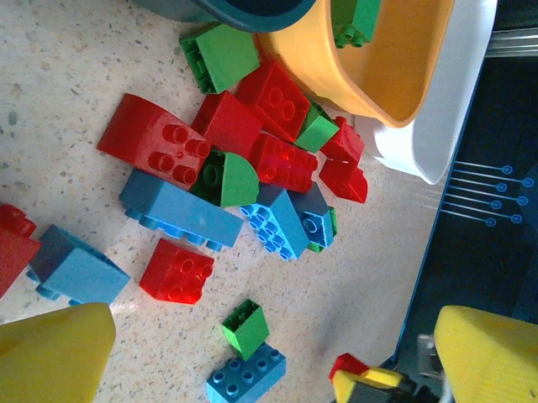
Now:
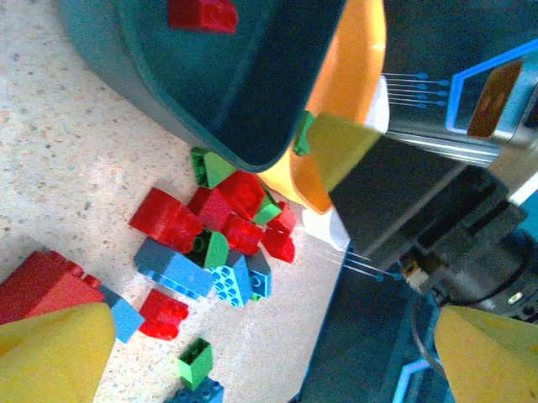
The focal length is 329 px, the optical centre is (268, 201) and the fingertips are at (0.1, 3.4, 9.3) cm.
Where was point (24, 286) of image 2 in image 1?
out of view
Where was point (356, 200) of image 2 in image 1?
out of view
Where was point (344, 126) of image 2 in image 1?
out of view
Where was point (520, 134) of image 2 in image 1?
out of view
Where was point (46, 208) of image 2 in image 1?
out of view
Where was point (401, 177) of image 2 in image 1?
out of view
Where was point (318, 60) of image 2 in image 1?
out of view
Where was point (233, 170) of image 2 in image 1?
[250, 63]
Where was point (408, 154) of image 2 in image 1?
out of view
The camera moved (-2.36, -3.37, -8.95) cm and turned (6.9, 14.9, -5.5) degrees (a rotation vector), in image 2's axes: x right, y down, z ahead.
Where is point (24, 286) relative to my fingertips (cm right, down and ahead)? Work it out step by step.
Same point in image 1: out of view, so can't triangulate
Depth ≈ 15.9 cm
Right of the camera ≈ -12.0 cm
Down from the camera ≈ 4.2 cm
Offset = (right, down, depth) − fingertips = (-12.0, 4.2, 15.9) − (0.1, 3.4, 9.3) = (-12.1, 0.8, 6.6) cm
Would closing now pinch that exact spot? no
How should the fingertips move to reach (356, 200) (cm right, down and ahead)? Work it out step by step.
Same point in image 1: out of view, so can't triangulate
Depth ≈ 14.6 cm
Right of the camera = (x − centre x) × depth / focal length = (356 − 268) × 14.6 / 329 = 3.9 cm
Down from the camera = (y − centre y) × depth / focal length = (200 − 201) × 14.6 / 329 = 0.0 cm
Offset = (right, down, depth) − fingertips = (3.9, 0.0, 14.6) − (0.1, 3.4, 9.3) = (3.8, -3.4, 5.3) cm
Would closing now pinch that exact spot? no
